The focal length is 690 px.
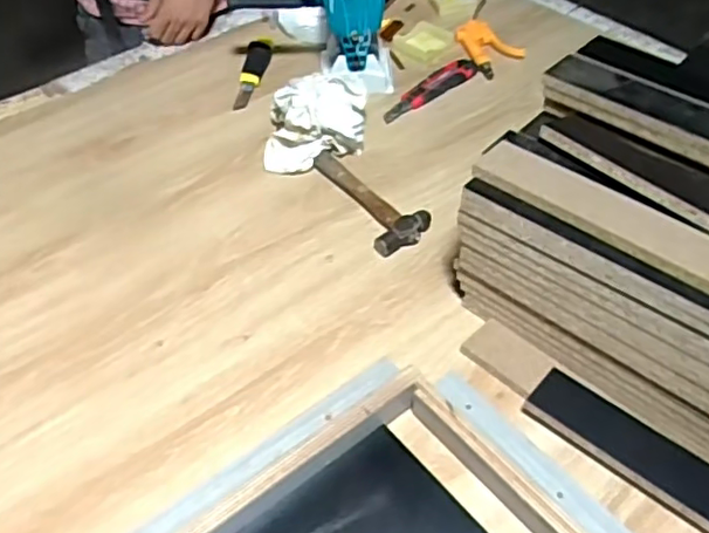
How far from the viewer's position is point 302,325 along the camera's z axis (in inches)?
29.21

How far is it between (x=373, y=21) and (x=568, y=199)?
0.48 m

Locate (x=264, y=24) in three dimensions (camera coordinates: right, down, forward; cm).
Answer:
(-15.1, -40.9, 115.9)

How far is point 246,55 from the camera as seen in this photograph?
1.08 m

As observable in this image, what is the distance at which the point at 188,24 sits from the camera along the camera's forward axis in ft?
3.64

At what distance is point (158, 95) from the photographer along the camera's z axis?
1.02m

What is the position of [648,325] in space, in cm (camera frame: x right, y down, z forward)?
(24.5, 4.9, 57.1)

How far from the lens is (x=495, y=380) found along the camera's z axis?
0.67 meters

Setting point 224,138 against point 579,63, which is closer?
point 579,63

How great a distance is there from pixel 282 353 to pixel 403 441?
165 millimetres

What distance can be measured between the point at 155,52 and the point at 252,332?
0.62 metres

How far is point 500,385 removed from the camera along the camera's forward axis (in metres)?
0.67

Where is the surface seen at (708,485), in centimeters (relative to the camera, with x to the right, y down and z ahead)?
(30.0, 18.6, 58.2)

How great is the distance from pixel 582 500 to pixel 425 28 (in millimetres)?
801

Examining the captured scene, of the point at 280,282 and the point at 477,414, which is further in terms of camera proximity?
the point at 280,282

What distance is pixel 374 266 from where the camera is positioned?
788 millimetres

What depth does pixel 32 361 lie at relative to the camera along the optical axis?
70.5cm

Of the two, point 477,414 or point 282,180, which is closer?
point 477,414

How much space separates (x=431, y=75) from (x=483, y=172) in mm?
442

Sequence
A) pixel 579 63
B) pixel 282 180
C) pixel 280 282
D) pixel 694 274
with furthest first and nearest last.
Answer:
pixel 282 180 → pixel 280 282 → pixel 579 63 → pixel 694 274

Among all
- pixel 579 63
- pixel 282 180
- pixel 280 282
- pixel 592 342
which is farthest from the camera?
pixel 282 180

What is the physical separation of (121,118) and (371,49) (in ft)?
1.23

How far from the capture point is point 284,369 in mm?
700
